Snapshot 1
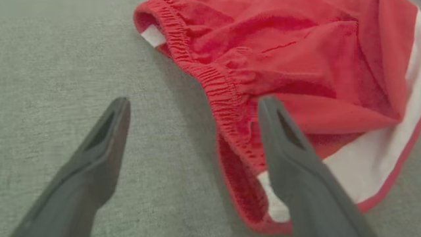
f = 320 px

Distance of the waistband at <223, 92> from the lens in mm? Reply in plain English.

About 177 millimetres from the camera.

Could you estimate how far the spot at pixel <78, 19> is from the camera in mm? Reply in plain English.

Looks like 271 millimetres.

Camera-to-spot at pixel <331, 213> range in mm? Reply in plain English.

Looks like 69 millimetres.

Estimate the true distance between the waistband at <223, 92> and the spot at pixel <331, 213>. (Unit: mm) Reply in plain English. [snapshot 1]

Looks like 114 millimetres.

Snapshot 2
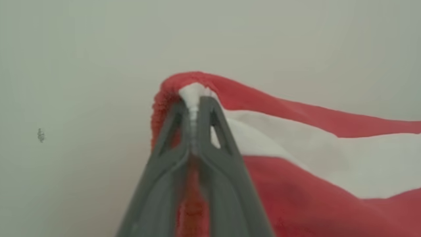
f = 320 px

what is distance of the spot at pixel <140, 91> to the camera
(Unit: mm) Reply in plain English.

It's about 234 millimetres away.

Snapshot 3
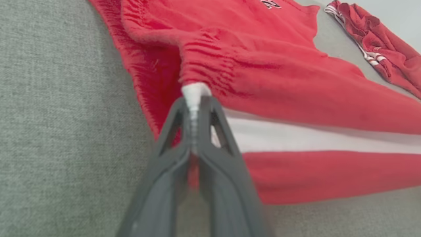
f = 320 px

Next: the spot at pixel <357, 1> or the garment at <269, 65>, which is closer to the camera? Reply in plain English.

The garment at <269, 65> is in front.

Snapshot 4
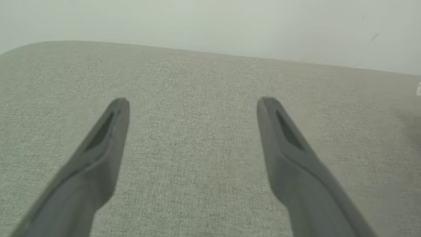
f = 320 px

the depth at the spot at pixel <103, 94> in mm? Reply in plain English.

Depth: 330 millimetres.

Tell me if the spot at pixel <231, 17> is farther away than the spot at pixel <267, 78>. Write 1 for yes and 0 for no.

1

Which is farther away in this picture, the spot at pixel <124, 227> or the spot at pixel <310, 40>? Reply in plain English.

Looks like the spot at pixel <310, 40>.

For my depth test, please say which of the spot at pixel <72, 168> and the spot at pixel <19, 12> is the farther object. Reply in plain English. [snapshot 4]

The spot at pixel <19, 12> is further.

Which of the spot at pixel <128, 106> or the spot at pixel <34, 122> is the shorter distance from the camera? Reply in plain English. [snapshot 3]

The spot at pixel <34, 122> is closer to the camera.

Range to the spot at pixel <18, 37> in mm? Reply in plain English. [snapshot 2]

181 millimetres or so.

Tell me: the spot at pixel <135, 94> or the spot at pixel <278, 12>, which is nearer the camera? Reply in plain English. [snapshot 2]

The spot at pixel <135, 94>, by the look of it.

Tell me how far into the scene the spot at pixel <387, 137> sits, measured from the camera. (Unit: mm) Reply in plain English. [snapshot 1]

Estimated at 212 millimetres.

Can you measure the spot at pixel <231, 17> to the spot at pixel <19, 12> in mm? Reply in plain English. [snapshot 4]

Just about 428 millimetres.

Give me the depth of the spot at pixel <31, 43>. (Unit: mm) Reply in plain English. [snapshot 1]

It's about 236 millimetres away.

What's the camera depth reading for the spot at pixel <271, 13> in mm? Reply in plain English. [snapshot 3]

312 millimetres or so.

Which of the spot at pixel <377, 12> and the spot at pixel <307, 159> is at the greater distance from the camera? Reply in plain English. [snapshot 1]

The spot at pixel <377, 12> is more distant.

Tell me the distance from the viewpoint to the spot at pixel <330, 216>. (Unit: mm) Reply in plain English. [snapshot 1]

Roughly 69 millimetres.

